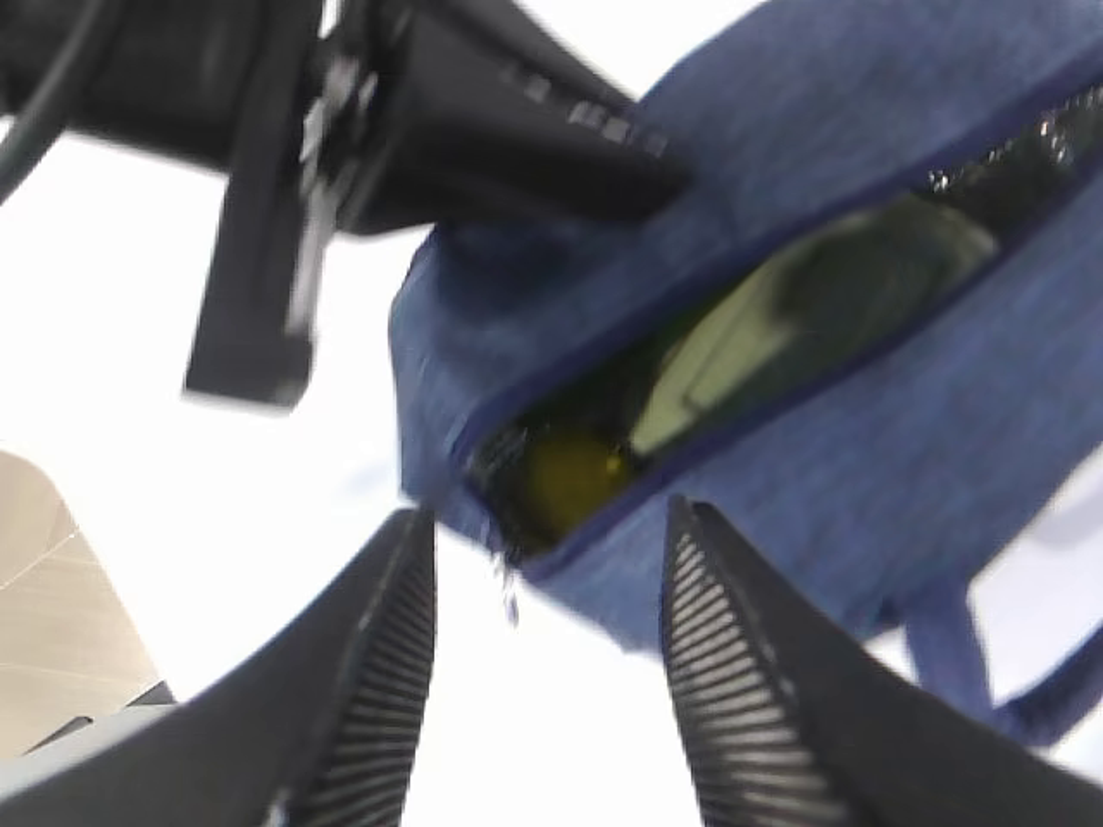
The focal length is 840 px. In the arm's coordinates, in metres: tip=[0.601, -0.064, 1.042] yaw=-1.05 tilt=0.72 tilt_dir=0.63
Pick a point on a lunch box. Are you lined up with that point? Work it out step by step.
Lunch box: at (724, 352)
Spot straight below the gripper: (590, 605)
Error right in the image: about 0.036 m
Error up in the image: about 0.049 m
Image right, in the arm's axes = (cos(yaw), sin(yaw)) = (cos(-1.05), sin(-1.05)) = (0.498, -0.867)
Image up, in the arm's axes = (-sin(yaw), cos(yaw)) = (0.867, 0.498)
Move = error right * image right + error up * image up = 0.036 * (0.498, -0.867) + 0.049 * (0.867, 0.498) = (0.060, -0.007) m
Target = tip + move = (0.601, -0.064) + (0.060, -0.007) = (0.661, -0.071) m
Length of the move = sqrt(0.060^2 + (-0.007)^2) = 0.060 m
Lined up (within 0.02 m)? 0.060 >= 0.02, so no
